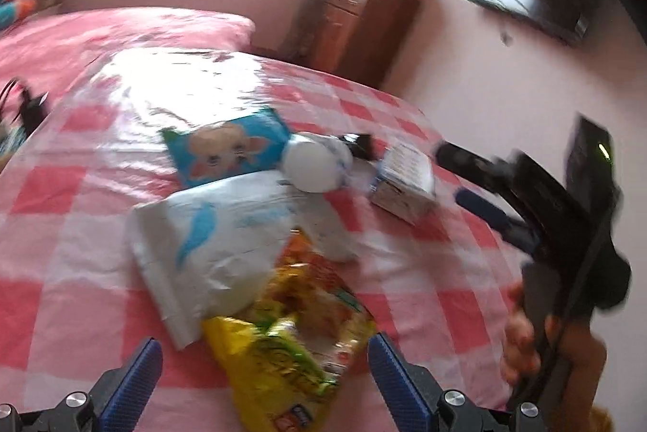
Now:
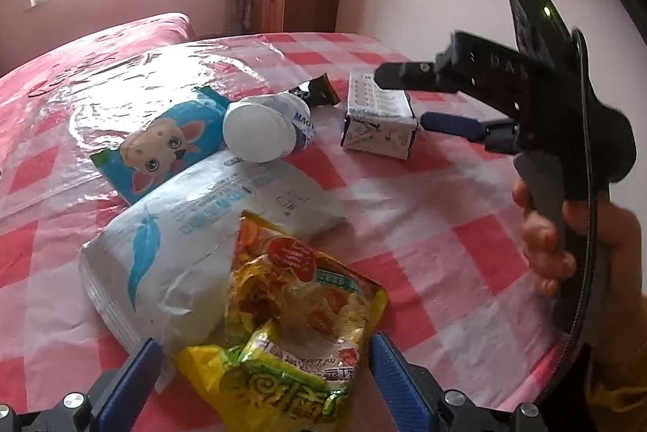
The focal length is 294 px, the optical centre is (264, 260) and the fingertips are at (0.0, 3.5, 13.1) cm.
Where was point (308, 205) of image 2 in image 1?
[334, 238]
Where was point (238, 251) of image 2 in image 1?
[285, 254]
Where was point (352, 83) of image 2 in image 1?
[390, 147]
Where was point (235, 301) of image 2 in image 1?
[272, 291]
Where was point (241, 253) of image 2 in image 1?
[288, 256]
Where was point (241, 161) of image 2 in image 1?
[290, 185]
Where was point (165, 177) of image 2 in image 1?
[223, 174]
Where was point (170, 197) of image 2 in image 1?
[228, 193]
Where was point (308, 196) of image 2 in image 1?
[335, 231]
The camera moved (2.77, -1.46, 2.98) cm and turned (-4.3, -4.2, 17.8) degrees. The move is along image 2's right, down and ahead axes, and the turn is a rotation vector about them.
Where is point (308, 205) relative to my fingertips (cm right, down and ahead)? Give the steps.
In image 1: (334, 238)
Lens distortion: small
With the camera's turn undone = (334, 238) rotated by (4.3, 4.2, -17.8) degrees = (344, 191)
Shift in x = 344 - 308 = 36 px
Pixels from centre = 344 - 264 = 80 px
Depth = (focal length * move right - pixels from centre * move ahead) / shift = (294 * 2.77 - 80 * 2.98) / 36 = (814.38 - 238.4) / 36 = 575.98 / 36 = 16.0 cm
Right of the camera = (x - centre x) * depth / focal length = (308 - 264) * 16.0 / 294 = 2.4 cm
Down from the camera = (y - centre y) * depth / focal length = (205 - 260) * 16.0 / 294 = -3.0 cm
Offset = (right, down, depth) - fingertips = (2.4, -3.0, 16.0) - (0.0, 3.5, 13.1) = (2.4, -6.5, 2.9) cm
Between the fingers? no
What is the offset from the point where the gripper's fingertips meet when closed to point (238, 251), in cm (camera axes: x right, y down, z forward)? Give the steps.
In image 1: (285, 254)
Lens distortion: small
With the camera's turn undone = (285, 254) rotated by (4.3, 4.2, -17.8) degrees = (300, 222)
Shift in x = 300 - 238 = 62 px
Pixels from centre = 300 - 264 = 36 px
Depth = (focal length * move right - pixels from centre * move ahead) / shift = (294 * 2.77 - 36 * 2.98) / 62 = (814.38 - 107.28) / 62 = 707.1 / 62 = 11.4 cm
Right of the camera = (x - centre x) * depth / focal length = (238 - 264) * 11.4 / 294 = -1.0 cm
Down from the camera = (y - centre y) * depth / focal length = (251 - 260) * 11.4 / 294 = -0.3 cm
Offset = (right, down, depth) - fingertips = (-1.0, -0.3, 11.4) - (0.0, 3.5, 13.1) = (-1.0, -3.8, -1.7) cm
Between the fingers? no
